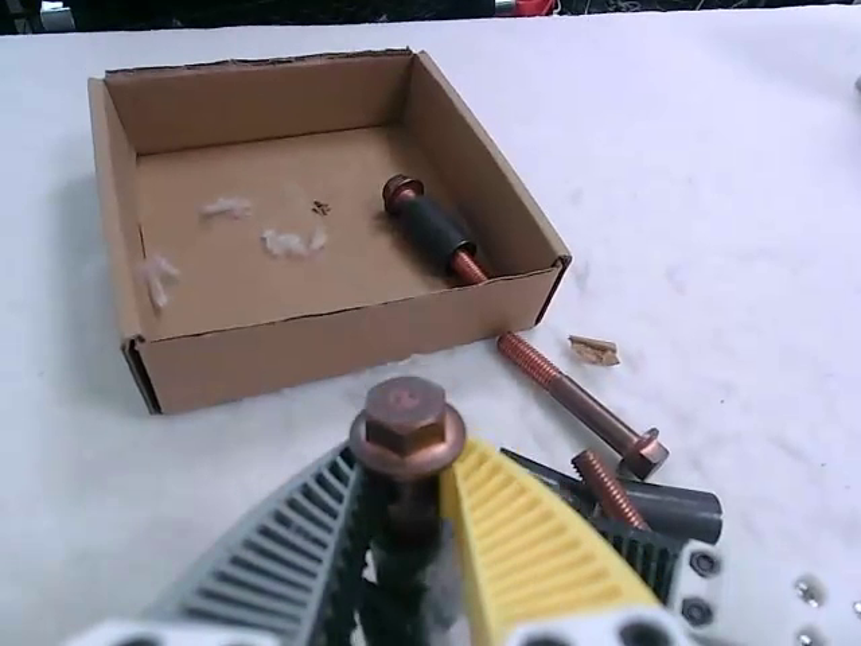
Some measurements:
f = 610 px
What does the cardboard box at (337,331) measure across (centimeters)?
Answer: approximately 15.9 cm
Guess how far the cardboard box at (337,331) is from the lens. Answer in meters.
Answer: approximately 0.220 m
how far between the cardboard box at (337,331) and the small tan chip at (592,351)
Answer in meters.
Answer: approximately 0.106 m
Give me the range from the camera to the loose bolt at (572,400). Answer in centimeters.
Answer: approximately 23.0 cm
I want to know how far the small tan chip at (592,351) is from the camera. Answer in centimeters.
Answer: approximately 25.1 cm
